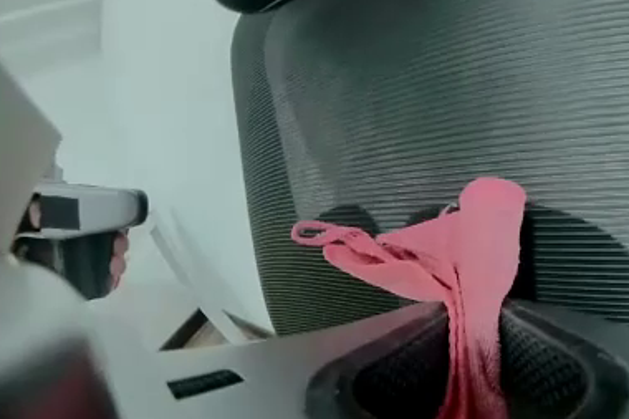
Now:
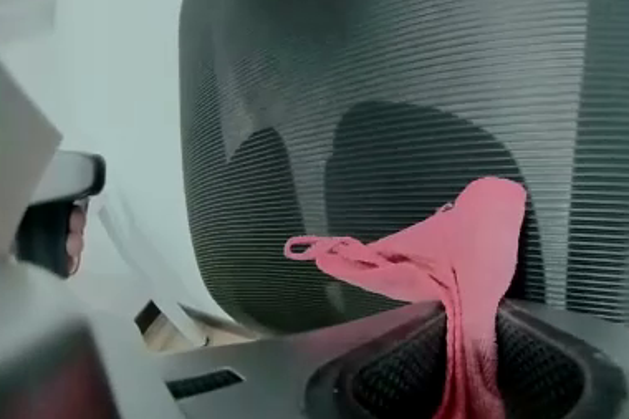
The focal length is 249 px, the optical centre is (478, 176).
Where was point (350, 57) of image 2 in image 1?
[456, 143]
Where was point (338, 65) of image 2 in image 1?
[441, 151]
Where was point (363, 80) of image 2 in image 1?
[474, 172]
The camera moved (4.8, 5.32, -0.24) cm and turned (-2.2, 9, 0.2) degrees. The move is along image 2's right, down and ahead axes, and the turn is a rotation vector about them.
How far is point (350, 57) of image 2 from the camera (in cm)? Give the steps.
Same point in image 1: (456, 143)
Lens distortion: too large to triangulate
Estimated depth ~ 14.4 cm
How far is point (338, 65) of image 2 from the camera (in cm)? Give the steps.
Same point in image 1: (441, 151)
Lens distortion: too large to triangulate
Estimated depth ~ 14.6 cm
